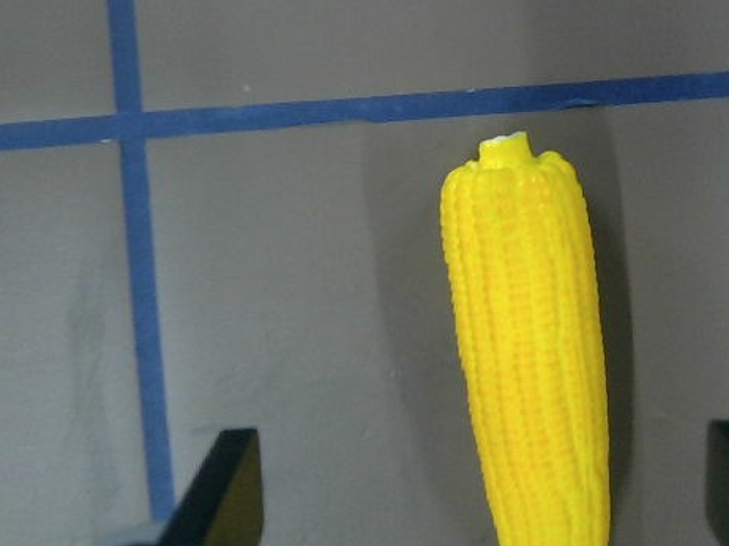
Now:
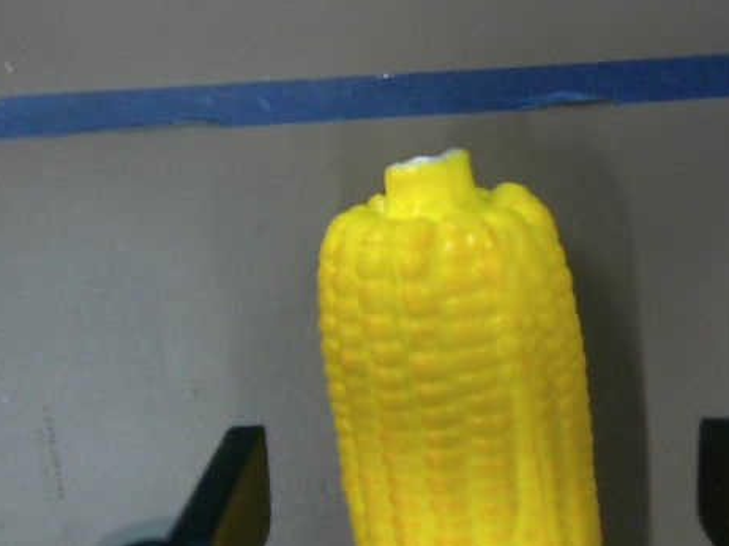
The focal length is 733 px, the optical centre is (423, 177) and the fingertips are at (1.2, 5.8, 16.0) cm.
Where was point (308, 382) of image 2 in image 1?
[421, 281]
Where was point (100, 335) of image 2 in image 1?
[296, 254]
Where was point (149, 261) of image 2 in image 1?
[327, 206]
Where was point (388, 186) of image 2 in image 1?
[482, 153]
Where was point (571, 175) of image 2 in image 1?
[584, 148]
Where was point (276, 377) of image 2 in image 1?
[404, 276]
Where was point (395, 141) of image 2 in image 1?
[476, 130]
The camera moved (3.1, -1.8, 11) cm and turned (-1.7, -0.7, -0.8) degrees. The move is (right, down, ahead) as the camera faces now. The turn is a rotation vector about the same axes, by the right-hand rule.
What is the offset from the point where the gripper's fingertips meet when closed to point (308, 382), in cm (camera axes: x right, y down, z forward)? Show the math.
In image 1: (421, 281)
Lens distortion: small
Corrected for the turn = (421, 281) rotated by (1.7, 0.7, 0.8) degrees = (429, 259)
Disparity in y = 259 − 382 = -123 px
Pixels from centre = 259 − 177 = 82 px
Depth = (focal length × move down − pixels from centre × move ahead) ÷ disparity = (733 × (-1.8) − 82 × 11) ÷ (-123) = (-1319.4 − 902) ÷ (-123) = -2221.4 ÷ (-123) = 18.1 cm
Right of the camera = (x − centre x) × depth ÷ focal length = (308 − 423) × 18.1 ÷ 733 = -2.8 cm
Down from the camera = (y − centre y) × depth ÷ focal length = (382 − 177) × 18.1 ÷ 733 = 5.1 cm
Offset = (right, down, depth) − fingertips = (-2.8, 5.1, 18.1) − (1.2, 5.8, 16.0) = (-4.0, -0.7, 2.1) cm
Between the fingers? no
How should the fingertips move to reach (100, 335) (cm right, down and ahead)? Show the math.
In image 1: (296, 254)
Lens distortion: small
Corrected for the turn = (296, 254) rotated by (1.7, 0.7, 0.8) degrees = (305, 230)
Disparity in x = 305 − 100 = 205 px
Pixels from centre = 305 − 423 = -118 px
Depth = (focal length × move right − pixels from centre × move ahead) ÷ disparity = (733 × 3.1 − (-118) × 11) ÷ 205 = (2272.3 − (-1298)) ÷ 205 = 3570.3 ÷ 205 = 17.4 cm
Right of the camera = (x − centre x) × depth ÷ focal length = (100 − 423) × 17.4 ÷ 733 = -7.7 cm
Down from the camera = (y − centre y) × depth ÷ focal length = (335 − 177) × 17.4 ÷ 733 = 3.8 cm
Offset = (right, down, depth) − fingertips = (-7.7, 3.8, 17.4) − (1.2, 5.8, 16.0) = (-8.9, -2.0, 1.4) cm
Between the fingers? no
